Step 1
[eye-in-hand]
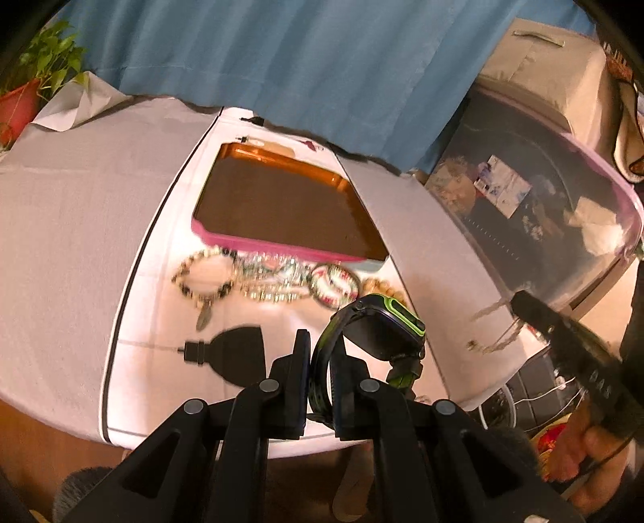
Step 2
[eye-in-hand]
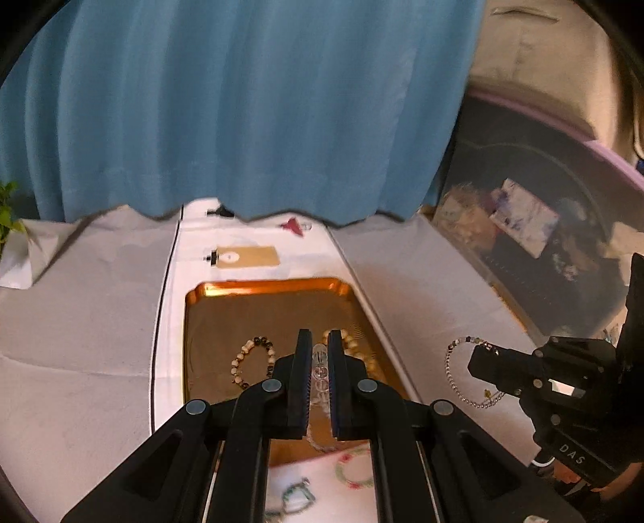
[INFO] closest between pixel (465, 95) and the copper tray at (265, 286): the copper tray at (265, 286)
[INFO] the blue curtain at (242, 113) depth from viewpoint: 350 millimetres
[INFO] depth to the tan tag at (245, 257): 422 millimetres
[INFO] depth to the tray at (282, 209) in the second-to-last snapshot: 331 millimetres
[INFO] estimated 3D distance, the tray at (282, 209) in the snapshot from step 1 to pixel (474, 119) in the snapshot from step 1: 691 millimetres
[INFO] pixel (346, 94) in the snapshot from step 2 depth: 357 millimetres
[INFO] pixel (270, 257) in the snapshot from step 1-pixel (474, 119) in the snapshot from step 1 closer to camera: pixel (270, 257) in the snapshot from step 1
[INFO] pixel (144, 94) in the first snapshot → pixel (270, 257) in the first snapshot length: 619 millimetres
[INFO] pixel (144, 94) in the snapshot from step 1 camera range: 392 millimetres
